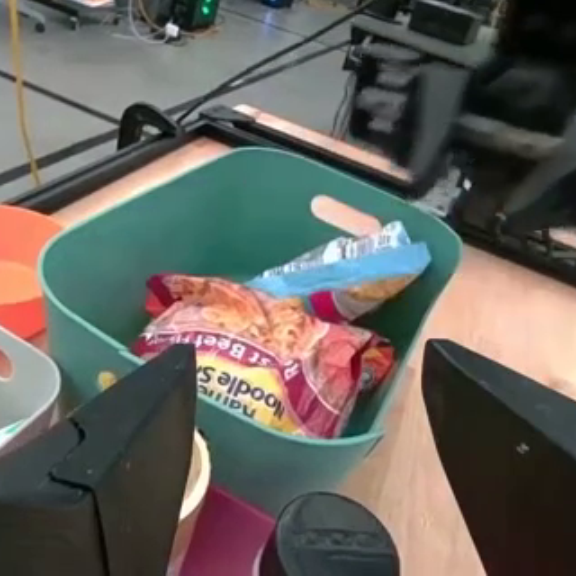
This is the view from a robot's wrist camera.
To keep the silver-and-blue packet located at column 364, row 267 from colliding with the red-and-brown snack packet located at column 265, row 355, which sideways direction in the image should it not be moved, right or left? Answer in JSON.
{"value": "left"}
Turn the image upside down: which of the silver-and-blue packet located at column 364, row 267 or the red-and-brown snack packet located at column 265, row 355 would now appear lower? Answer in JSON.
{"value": "the silver-and-blue packet"}
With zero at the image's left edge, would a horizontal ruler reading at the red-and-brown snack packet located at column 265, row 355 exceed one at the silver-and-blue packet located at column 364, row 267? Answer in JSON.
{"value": "no"}
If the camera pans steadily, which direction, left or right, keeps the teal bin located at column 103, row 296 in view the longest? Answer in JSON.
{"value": "left"}
